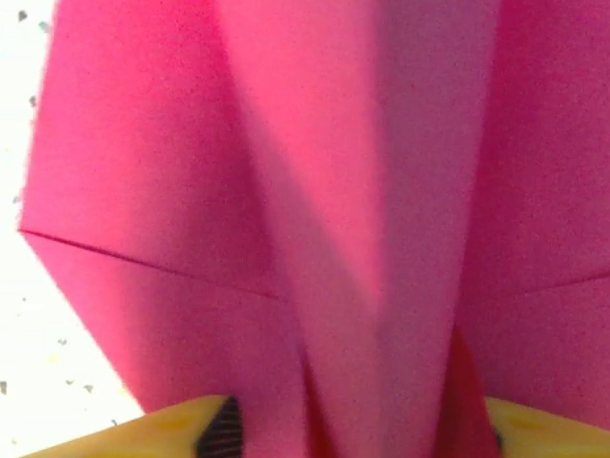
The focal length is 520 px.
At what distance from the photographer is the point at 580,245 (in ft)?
0.263

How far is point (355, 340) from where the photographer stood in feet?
0.236

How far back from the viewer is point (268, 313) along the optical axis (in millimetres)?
85

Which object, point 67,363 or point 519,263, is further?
point 67,363

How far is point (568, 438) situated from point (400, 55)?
0.057 metres

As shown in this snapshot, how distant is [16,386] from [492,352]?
92mm

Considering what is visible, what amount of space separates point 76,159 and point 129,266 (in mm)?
19

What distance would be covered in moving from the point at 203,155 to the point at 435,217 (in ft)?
0.120

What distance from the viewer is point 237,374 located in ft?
0.293

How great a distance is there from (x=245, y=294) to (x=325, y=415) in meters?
0.023

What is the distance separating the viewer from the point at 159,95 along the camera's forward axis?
7.9 cm

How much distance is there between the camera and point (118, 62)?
78mm

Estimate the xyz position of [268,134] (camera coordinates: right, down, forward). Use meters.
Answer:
(-0.005, -0.013, 0.074)

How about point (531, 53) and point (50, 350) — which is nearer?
point (531, 53)

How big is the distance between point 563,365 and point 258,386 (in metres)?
0.052

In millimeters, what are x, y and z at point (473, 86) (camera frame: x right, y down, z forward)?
(24, -20, 70)

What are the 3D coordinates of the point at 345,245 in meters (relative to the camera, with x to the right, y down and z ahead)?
(0.006, 0.002, 0.070)

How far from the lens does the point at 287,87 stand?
0.226ft

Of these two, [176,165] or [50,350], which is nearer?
[176,165]

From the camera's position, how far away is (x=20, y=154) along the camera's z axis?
0.096 meters

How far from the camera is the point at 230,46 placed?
0.246 ft
